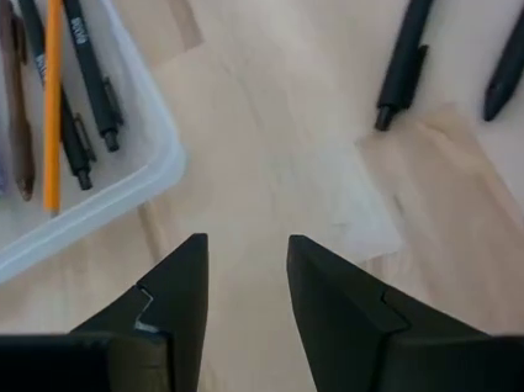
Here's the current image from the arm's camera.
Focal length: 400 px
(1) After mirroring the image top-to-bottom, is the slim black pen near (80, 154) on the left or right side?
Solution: left
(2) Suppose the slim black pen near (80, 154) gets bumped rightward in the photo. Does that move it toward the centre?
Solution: yes
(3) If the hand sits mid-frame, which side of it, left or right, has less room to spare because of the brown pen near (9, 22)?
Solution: left
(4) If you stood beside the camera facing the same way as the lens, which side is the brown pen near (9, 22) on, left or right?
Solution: left
